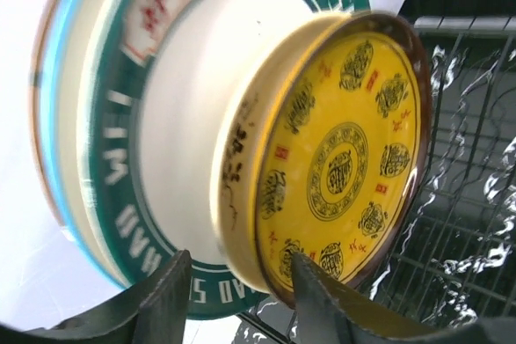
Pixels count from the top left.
Operator: Going 10cm along the direction the fingers point: short of the yellow plate seen at (340,172) still?
Robot: No
Operator: How much lateral travel brings the tool tip in line with the large teal-rimmed plate seen at (137,241)? Round it. Answer in a sentence.
Robot: Seen from the wrist camera, the large teal-rimmed plate seen at (137,241) is offset from the fingertips by 4cm left.
Operator: So is the yellow plate seen at (340,172) left of the fingers, or right of them? Answer in a sentence.
Robot: Relative to the end effector, the yellow plate seen at (340,172) falls on the right.
